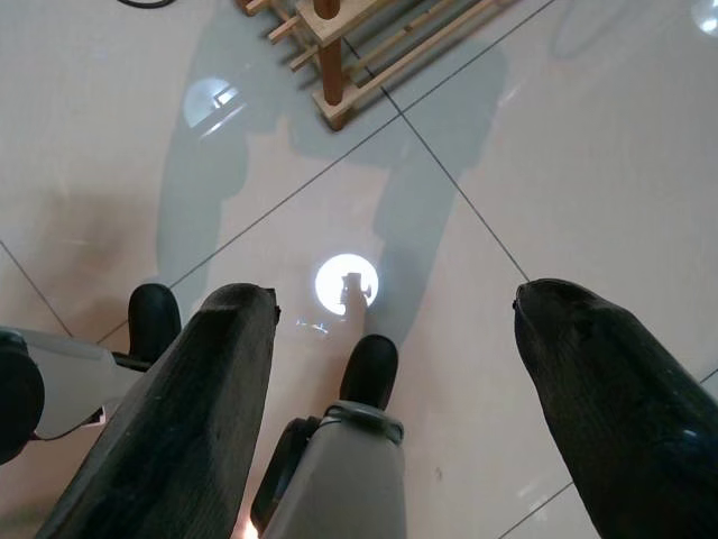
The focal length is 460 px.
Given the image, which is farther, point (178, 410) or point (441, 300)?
point (441, 300)

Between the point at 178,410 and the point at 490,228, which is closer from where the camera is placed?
the point at 178,410

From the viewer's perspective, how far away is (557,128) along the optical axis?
66.8cm

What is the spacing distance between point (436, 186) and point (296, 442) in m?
0.487

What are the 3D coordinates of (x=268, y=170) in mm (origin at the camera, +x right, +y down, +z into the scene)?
(-133, -151, 671)

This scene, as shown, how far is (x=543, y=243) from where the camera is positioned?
66.4 cm

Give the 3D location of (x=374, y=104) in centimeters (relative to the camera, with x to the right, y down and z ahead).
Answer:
(2.6, -24.9, 67.0)

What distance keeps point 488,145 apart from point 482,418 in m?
0.402

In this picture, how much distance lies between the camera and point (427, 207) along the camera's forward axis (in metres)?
0.669

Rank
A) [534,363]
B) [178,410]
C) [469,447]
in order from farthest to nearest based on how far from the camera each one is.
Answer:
1. [469,447]
2. [534,363]
3. [178,410]

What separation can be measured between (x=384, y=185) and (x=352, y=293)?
0.168 meters

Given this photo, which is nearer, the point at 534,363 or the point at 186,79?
the point at 534,363

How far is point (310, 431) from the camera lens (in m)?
0.275

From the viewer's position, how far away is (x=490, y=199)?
66.7cm

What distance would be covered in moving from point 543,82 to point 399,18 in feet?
0.781

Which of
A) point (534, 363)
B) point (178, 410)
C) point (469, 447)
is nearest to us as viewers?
point (178, 410)

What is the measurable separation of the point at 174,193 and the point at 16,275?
270 millimetres

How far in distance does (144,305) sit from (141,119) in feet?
0.919

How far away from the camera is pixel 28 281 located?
67.5 centimetres

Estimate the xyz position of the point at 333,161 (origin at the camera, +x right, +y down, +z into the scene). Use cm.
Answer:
(-3.5, -16.5, 67.1)

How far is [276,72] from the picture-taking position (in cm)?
67.0

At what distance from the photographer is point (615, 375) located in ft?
0.216

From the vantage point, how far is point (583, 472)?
76 millimetres
